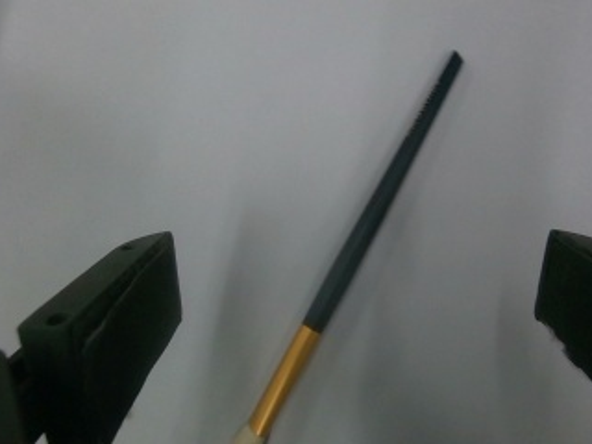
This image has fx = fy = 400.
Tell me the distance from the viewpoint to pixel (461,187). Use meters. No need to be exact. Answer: 0.14 meters.
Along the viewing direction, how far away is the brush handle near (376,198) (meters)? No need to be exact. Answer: About 0.14 meters.
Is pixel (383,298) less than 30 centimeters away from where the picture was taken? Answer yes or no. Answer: yes
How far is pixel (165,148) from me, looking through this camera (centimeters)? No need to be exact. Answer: I'd say 14 centimeters.
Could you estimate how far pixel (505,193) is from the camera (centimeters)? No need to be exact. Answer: Roughly 14 centimeters from the viewpoint.
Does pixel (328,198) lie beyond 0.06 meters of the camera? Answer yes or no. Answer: yes
